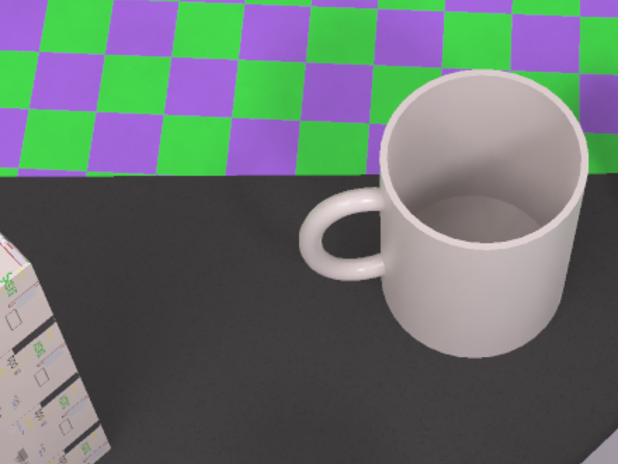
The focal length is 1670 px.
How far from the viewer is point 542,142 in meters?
0.729

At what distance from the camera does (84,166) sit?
0.819 metres

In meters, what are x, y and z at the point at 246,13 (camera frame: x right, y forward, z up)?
(-0.032, 0.857, 0.112)

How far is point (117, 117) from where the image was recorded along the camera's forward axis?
0.831m

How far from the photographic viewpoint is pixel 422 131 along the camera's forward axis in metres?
0.729

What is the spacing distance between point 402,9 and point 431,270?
204 millimetres

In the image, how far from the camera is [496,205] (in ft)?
2.603

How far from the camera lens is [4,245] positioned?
0.586m

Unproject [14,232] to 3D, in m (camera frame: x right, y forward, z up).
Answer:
(-0.142, 0.803, 0.000)

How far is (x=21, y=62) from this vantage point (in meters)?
0.849

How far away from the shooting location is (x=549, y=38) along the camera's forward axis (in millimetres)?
841

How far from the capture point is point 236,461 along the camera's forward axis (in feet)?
2.441

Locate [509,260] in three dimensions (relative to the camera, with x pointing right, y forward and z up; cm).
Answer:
(8.1, 67.7, -1.2)
